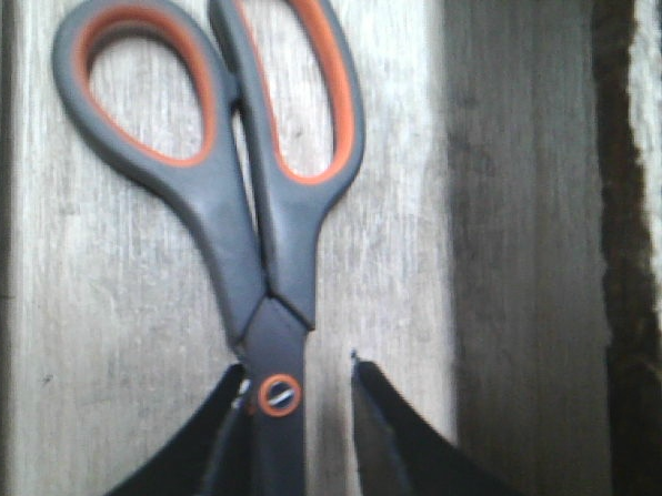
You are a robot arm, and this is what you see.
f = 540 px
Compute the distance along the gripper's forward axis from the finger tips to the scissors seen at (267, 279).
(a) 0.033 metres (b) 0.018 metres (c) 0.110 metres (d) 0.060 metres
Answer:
(a) 0.033 metres
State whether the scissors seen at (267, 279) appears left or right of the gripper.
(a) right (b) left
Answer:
(b) left
